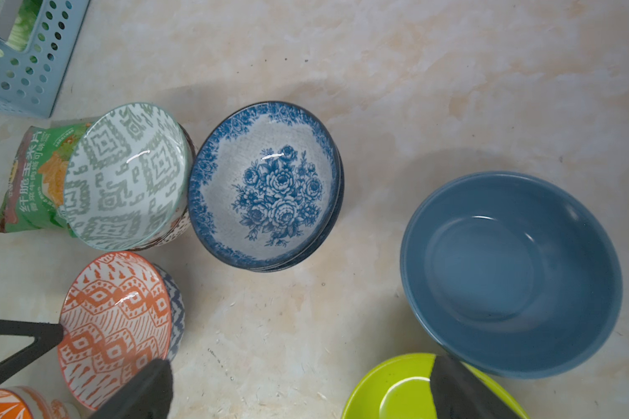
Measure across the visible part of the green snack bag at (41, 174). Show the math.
True size ≈ 10.7 cm
Opposite edges: (33, 229), (49, 128)
Size in pixels = √((49 − 33)² + (229 − 128)²) = 102 px
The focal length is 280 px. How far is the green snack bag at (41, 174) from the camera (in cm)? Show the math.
Depth = focal length × true size / size in pixels = 280 × 10.7 / 102 = 29.4 cm
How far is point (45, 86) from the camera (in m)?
0.362
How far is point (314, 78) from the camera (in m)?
0.280
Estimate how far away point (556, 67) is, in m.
0.222
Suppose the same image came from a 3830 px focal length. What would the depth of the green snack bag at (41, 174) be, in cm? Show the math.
Depth = focal length × true size / size in pixels = 3830 × 10.7 / 102 = 401.8 cm
